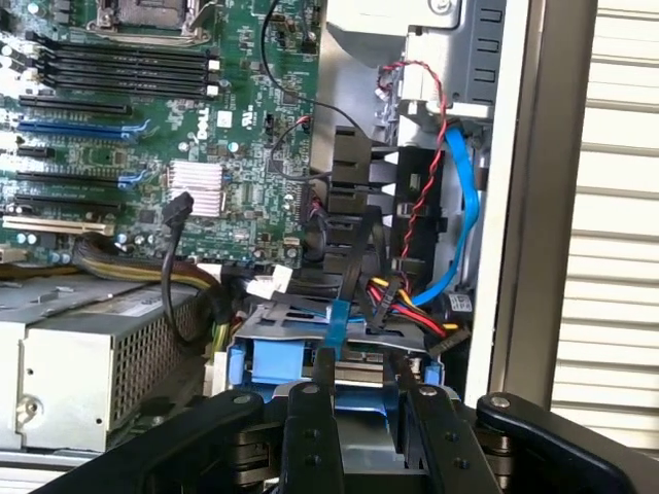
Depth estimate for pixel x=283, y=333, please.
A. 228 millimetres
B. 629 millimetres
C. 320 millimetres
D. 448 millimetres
A.
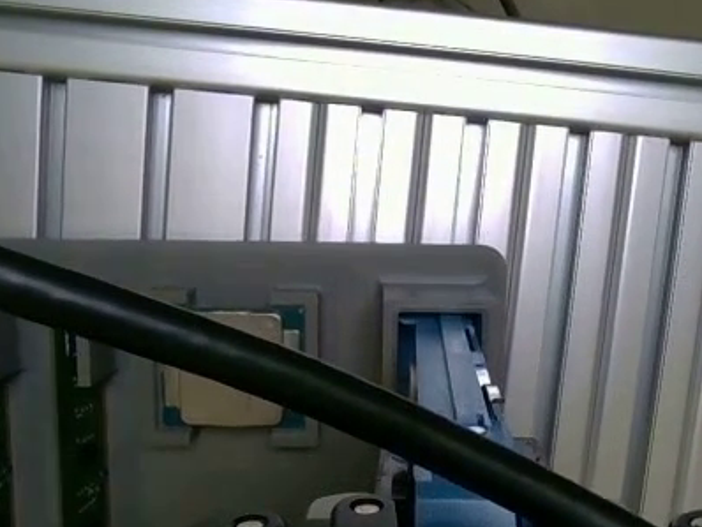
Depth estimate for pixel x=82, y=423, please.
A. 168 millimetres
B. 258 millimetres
B.
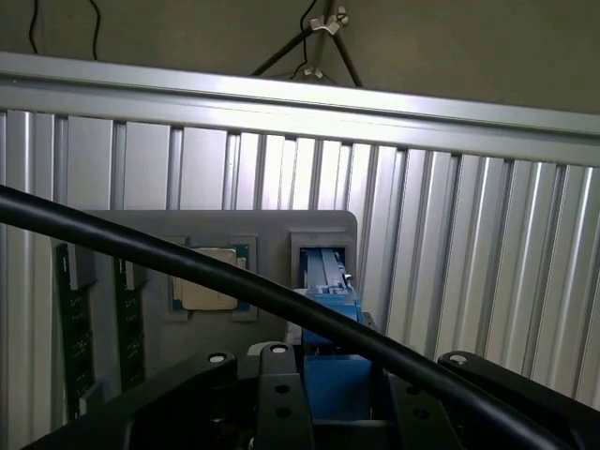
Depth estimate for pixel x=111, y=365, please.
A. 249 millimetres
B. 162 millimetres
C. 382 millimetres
A.
